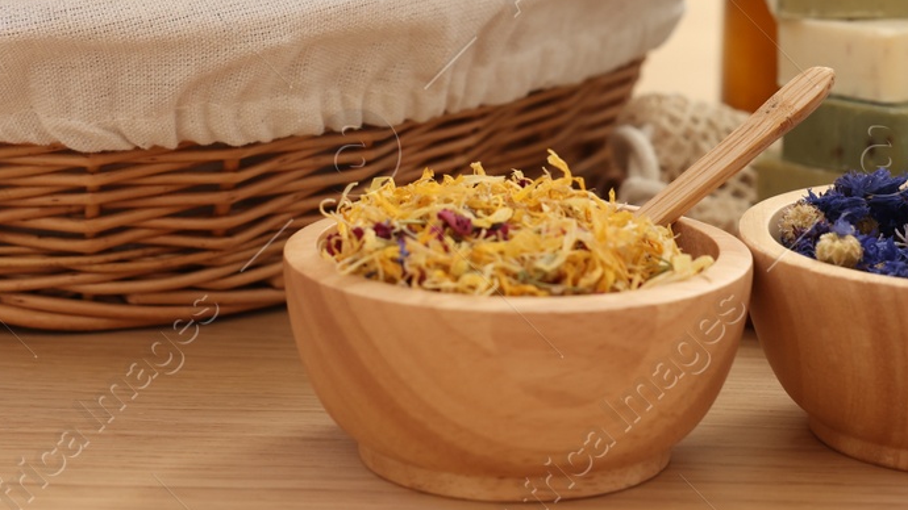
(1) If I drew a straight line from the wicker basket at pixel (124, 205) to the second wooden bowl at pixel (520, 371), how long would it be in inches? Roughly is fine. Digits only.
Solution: 6
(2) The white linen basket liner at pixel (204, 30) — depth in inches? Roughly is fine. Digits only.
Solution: 27
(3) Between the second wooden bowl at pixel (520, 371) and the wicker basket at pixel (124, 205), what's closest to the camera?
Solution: second wooden bowl
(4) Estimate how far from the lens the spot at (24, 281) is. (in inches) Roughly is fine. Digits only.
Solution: 28
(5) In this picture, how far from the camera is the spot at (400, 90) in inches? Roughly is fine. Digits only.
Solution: 28
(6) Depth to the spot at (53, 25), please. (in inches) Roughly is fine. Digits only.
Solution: 26
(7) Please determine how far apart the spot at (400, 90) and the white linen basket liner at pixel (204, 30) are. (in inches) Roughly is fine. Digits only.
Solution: 3
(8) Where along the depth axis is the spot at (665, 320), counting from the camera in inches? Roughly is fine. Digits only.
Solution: 24
